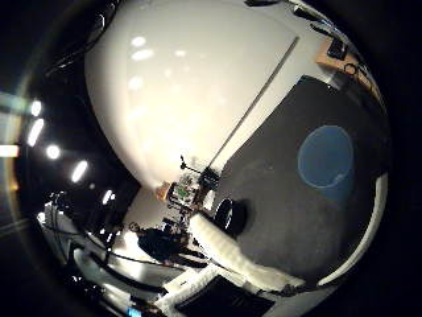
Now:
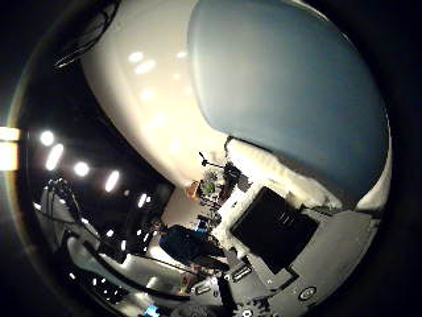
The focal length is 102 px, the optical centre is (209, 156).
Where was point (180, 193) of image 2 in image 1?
[145, 193]
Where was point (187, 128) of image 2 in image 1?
[174, 130]
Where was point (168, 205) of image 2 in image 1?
[132, 205]
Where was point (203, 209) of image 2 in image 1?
[170, 212]
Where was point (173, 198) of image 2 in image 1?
[138, 198]
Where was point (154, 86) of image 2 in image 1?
[154, 81]
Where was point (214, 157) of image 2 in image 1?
[193, 162]
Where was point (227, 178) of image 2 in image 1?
[201, 183]
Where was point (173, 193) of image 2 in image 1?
[138, 193]
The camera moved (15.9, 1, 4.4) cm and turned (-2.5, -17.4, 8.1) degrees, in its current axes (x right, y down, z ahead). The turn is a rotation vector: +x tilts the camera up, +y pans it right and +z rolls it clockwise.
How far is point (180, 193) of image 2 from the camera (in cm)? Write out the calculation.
Match in image 1: (145, 193)
Lens distortion: too large to triangulate
Depth by eye ≈ 569.6 cm
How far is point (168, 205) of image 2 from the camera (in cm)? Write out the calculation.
Match in image 1: (132, 205)
Lens distortion: too large to triangulate
Depth by eye ≈ 540.6 cm
